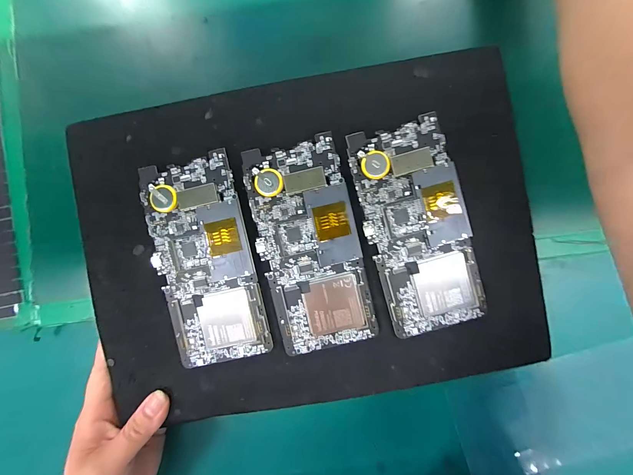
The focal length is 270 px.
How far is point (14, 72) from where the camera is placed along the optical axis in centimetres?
26.6

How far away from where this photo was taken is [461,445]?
0.263 metres

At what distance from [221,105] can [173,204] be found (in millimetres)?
84

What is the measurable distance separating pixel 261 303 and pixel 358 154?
0.441ft

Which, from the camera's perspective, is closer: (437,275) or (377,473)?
(437,275)

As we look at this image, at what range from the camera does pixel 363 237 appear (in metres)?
0.202

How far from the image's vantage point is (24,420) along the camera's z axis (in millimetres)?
539

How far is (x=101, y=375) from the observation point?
0.716ft

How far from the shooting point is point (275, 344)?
0.207 metres

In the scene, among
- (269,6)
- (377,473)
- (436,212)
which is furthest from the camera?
(269,6)

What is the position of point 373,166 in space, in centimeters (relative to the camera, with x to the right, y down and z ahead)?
(4.2, -5.2, 19.7)

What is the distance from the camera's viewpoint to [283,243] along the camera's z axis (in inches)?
7.96

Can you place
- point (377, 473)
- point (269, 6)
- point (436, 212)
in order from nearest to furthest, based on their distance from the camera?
1. point (436, 212)
2. point (377, 473)
3. point (269, 6)

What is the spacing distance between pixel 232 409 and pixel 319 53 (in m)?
0.769

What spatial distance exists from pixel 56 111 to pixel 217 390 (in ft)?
1.158

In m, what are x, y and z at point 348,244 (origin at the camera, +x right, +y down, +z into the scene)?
(0.024, 0.005, 0.200)

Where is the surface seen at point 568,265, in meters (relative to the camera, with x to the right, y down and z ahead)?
(0.244, 0.027, 0.260)

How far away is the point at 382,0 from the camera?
2.023 feet

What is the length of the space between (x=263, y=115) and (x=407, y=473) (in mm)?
345

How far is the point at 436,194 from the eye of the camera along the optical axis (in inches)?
7.86

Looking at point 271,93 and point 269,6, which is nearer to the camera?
point 271,93
